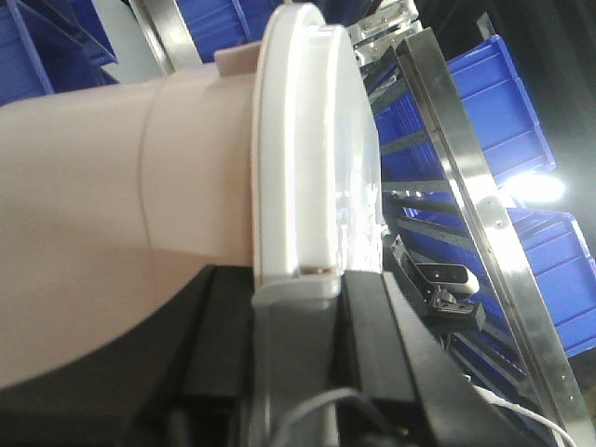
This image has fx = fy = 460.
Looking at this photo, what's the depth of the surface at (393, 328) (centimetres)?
8.8 cm

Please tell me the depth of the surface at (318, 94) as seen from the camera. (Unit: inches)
4.3 in

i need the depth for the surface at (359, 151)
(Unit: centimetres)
17.9 cm

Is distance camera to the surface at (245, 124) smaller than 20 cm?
yes

